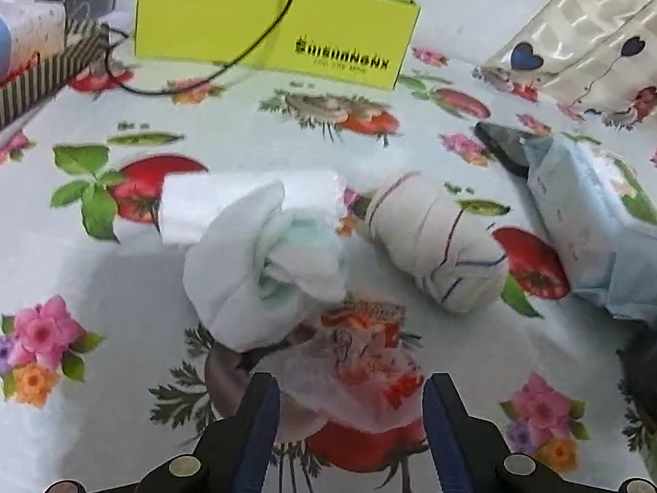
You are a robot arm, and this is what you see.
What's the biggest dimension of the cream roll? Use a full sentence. The longest visible dimension of the cream roll is 8.4 centimeters.
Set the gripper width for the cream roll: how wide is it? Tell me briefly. In reality, the cream roll is 4.4 centimeters wide.
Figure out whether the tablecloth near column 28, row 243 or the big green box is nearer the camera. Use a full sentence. The big green box and the tablecloth differ in depth, and the closer of them is the tablecloth.
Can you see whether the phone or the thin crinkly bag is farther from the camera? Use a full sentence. Out of the phone and the thin crinkly bag, the one further from the camera is the phone.
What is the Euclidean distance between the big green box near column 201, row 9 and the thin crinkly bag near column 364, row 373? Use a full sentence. The vector from the big green box to the thin crinkly bag has a length of 35.1 centimeters.
